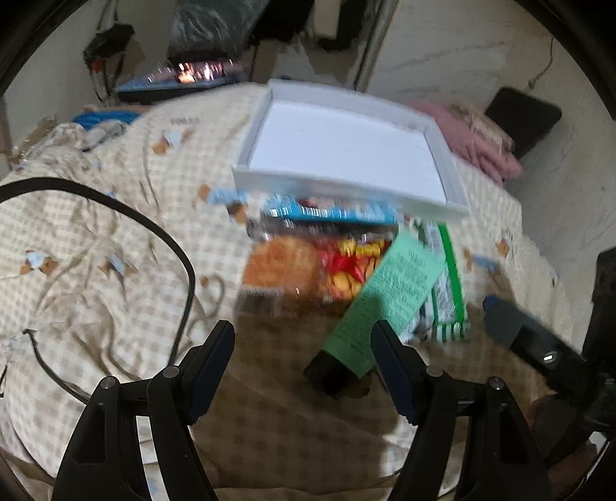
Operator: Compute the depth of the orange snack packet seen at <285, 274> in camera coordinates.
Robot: Approximately 159mm.
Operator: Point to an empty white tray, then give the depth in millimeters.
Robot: <347, 150>, 270mm
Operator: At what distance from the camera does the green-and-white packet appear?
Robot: It's about 192mm away.
